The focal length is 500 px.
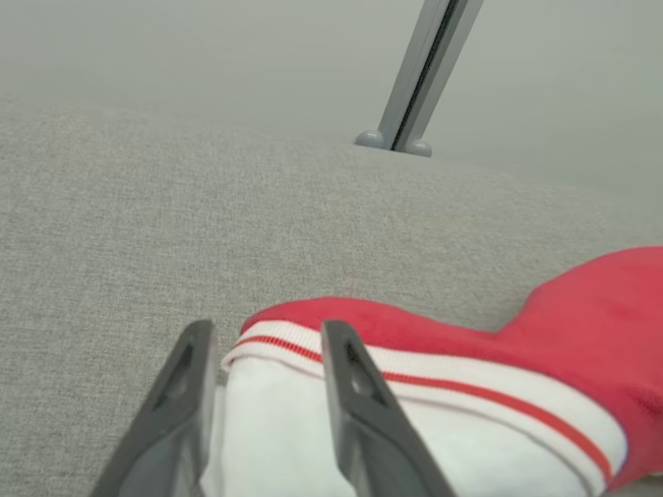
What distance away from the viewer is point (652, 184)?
83.5 centimetres

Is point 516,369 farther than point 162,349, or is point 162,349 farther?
point 162,349

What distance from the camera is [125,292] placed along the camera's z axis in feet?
0.660

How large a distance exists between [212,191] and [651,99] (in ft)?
2.303

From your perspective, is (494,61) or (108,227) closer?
(108,227)

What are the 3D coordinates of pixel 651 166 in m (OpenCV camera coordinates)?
(0.483, -0.123, 0.812)

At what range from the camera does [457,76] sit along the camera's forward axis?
2.276ft

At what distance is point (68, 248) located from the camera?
0.213 metres

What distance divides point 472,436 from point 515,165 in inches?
28.32

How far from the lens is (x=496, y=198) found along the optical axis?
0.370 m

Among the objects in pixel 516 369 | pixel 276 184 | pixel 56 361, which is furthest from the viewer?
pixel 276 184

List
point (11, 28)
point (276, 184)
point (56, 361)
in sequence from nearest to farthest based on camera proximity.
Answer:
point (56, 361), point (276, 184), point (11, 28)

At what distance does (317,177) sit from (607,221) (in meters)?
0.219

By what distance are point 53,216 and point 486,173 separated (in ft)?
1.050

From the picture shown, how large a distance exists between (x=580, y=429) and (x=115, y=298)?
6.66 inches

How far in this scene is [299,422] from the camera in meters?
0.130

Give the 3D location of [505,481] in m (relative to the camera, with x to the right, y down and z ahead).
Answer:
(0.043, 0.058, 0.122)

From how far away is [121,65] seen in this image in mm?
632

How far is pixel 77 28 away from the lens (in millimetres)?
599

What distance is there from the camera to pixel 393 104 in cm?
71.5

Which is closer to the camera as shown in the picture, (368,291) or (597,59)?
(368,291)

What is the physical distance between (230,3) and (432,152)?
0.344 metres

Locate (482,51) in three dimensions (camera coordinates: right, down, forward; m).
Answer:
(0.189, -0.248, 0.676)
